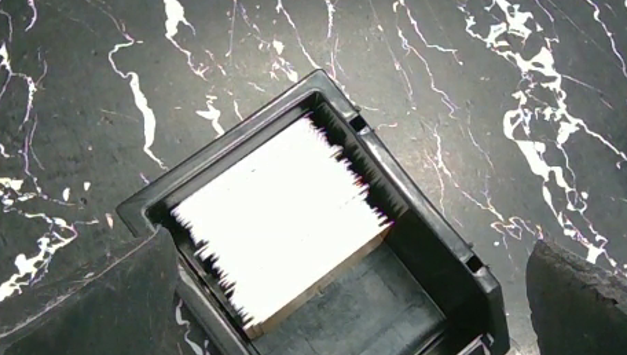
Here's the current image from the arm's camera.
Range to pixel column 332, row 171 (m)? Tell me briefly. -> Approximately 0.308 meters.
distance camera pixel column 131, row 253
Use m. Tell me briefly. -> About 0.129 meters from the camera.
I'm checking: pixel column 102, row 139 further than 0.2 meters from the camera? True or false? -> true
